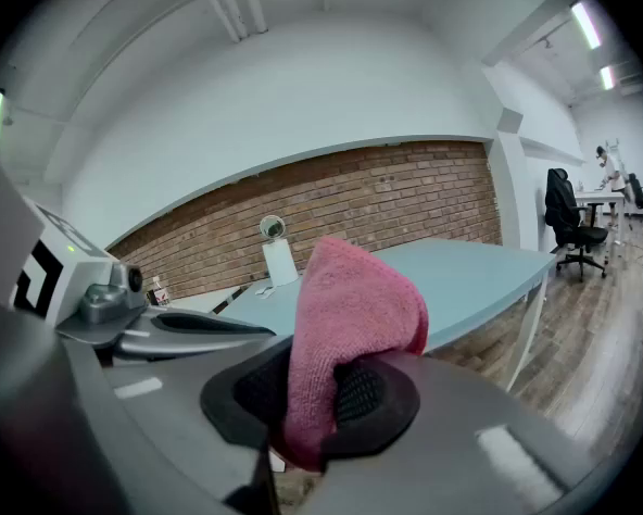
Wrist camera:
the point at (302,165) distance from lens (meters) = 0.928
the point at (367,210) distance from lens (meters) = 0.977
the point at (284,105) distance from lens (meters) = 0.746
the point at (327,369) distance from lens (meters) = 0.075
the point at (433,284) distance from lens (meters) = 0.405
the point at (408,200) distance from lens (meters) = 0.971
